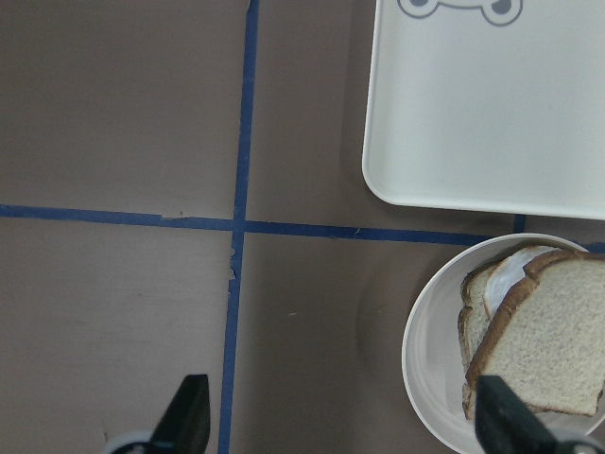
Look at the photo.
point <202, 351> depth value: 38 cm
the plate seen at <431, 351> observed depth: 38 cm
point <302, 367> camera distance: 38 cm
camera-to-point <514, 128> distance: 37 cm
point <576, 96> camera distance: 37 cm
distance camera to point <572, 100>: 37 cm
point <325, 135> z distance from camera: 37 cm
